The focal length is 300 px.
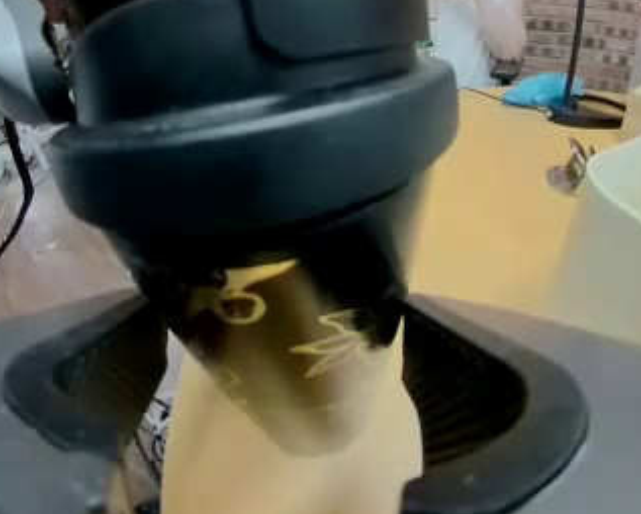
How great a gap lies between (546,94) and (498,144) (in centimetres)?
20.7

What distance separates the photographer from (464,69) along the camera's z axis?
2.723 feet

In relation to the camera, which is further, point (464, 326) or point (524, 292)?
point (524, 292)

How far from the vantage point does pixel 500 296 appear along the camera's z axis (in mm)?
221

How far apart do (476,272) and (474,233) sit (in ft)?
0.148

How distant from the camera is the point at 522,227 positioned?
0.264 metres

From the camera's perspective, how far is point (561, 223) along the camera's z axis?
0.851 ft

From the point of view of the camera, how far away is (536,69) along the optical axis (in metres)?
1.056

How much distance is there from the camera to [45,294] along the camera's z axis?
119.7 centimetres

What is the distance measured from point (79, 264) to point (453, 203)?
1.689 metres

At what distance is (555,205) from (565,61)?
132.1 cm

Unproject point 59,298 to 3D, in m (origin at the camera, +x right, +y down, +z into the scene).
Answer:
(-1.168, 0.281, 1.187)

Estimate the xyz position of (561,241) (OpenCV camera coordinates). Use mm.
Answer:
(212, 1, 245)

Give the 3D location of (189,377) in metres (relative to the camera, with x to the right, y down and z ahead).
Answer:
(-0.082, 0.082, 0.197)

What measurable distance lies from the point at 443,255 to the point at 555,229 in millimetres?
115

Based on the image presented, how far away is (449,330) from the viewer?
0.290ft

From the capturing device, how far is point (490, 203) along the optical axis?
29.2 centimetres

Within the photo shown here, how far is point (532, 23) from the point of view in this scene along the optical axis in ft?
3.013

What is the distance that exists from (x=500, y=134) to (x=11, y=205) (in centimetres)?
287.0
